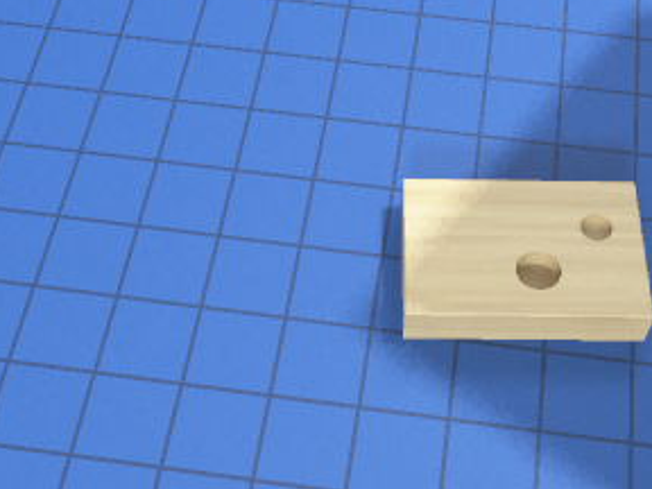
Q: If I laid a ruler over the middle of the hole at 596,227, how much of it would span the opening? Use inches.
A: 0.3
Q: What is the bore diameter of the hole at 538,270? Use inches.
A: 0.5
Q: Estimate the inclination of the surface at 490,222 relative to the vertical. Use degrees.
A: 90
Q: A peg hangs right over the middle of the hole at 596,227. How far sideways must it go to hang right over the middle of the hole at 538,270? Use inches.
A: 0.8
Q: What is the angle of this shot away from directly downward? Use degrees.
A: 33
